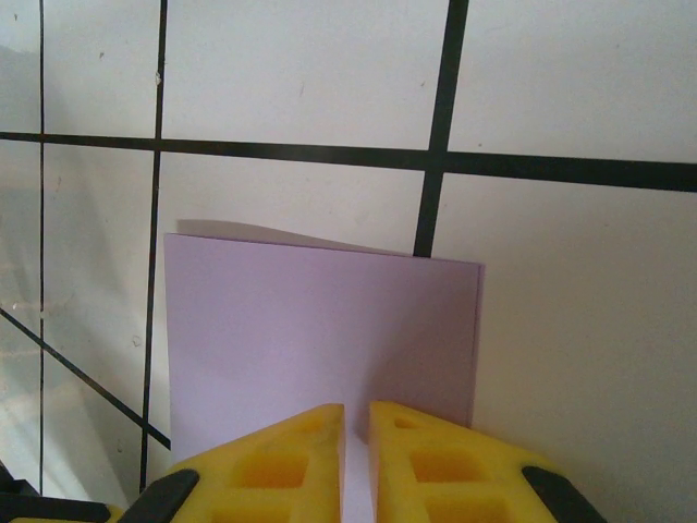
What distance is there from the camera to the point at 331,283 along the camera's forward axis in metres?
0.097

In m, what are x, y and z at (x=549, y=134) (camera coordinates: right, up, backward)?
(0.033, 0.022, -0.070)

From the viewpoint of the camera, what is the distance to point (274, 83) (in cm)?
10.6

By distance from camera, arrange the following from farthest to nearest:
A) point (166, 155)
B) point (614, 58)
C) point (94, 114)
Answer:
point (94, 114), point (166, 155), point (614, 58)

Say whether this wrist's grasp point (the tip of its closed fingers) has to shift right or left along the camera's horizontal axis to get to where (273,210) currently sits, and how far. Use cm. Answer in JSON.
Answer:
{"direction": "left", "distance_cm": 2.1}

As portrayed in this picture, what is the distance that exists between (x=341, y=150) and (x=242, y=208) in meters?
0.036

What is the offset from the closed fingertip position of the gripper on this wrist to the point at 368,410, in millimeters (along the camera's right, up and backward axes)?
(2, 3, -1)

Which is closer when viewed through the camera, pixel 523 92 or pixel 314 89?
pixel 523 92

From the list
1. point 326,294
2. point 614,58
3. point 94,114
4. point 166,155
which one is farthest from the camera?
point 94,114

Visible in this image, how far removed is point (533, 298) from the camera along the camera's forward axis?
0.073 meters

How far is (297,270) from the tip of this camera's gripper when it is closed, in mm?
37

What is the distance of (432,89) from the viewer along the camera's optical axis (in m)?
0.082

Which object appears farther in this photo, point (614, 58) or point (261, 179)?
point (261, 179)

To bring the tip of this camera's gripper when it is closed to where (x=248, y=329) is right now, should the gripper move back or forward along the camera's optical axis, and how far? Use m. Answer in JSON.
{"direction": "forward", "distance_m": 0.022}

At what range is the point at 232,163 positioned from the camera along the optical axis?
0.118 meters

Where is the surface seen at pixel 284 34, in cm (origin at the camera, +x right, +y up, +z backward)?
(-1.5, 5.6, -10.3)

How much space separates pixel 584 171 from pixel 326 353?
2.52 inches

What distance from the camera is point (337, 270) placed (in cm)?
9.6

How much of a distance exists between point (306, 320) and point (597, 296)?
6.1cm

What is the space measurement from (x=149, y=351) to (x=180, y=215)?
0.052 m

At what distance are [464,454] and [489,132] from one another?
0.055m

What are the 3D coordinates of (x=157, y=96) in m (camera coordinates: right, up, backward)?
(-0.062, 0.055, -0.138)

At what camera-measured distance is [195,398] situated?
133 mm

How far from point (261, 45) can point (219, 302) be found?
2.72 inches

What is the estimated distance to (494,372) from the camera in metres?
0.078

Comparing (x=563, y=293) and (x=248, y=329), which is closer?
(x=563, y=293)

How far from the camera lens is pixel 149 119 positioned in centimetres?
14.1
